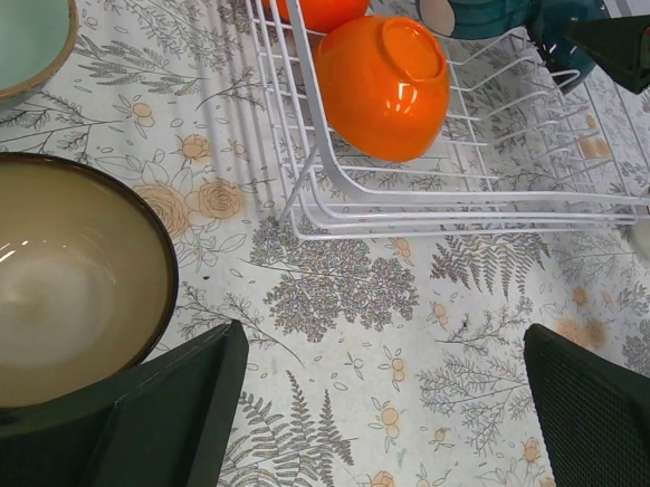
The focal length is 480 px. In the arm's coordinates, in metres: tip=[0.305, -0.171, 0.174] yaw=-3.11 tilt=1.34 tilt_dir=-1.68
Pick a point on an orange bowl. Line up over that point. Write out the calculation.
Orange bowl: pixel (378, 57)
Going straight down, the gripper lands at: (235, 401)
Error right in the picture ≈ 0.044 m
Error up in the picture ≈ 0.222 m
Picture right, in the arm's axes = (cos(yaw), sin(yaw)) = (cos(-3.11), sin(-3.11)) = (-1.000, -0.032)
Picture up, in the arm's axes = (-sin(yaw), cos(yaw)) = (0.032, -1.000)
Move = error right * picture right + error up * picture up = 0.044 * (-1.000, -0.032) + 0.222 * (0.032, -1.000) = (-0.037, -0.223) m
New position = tip + move = (0.305, -0.171) + (-0.037, -0.223) = (0.268, -0.394) m
Distance to move = sqrt((-0.037)^2 + (-0.223)^2) = 0.226 m
Already lined up (within 0.02 m)? 0.226 >= 0.02, so no
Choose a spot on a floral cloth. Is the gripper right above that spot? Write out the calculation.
Floral cloth: pixel (388, 441)
Going straight down, the gripper lands at: (235, 401)
Error right in the picture ≈ 0.104 m
Error up in the picture ≈ -0.017 m
Picture right, in the arm's axes = (cos(yaw), sin(yaw)) = (cos(-3.11), sin(-3.11)) = (-1.000, -0.032)
Picture up, in the arm's axes = (-sin(yaw), cos(yaw)) = (0.032, -1.000)
Move = error right * picture right + error up * picture up = 0.104 * (-1.000, -0.032) + (-0.017) * (0.032, -1.000) = (-0.105, 0.014) m
New position = tip + move = (0.305, -0.171) + (-0.105, 0.014) = (0.200, -0.157) m
Distance to move = sqrt((-0.105)^2 + 0.014^2) = 0.106 m
Lined up (within 0.02 m)? 0.106 >= 0.02, so no
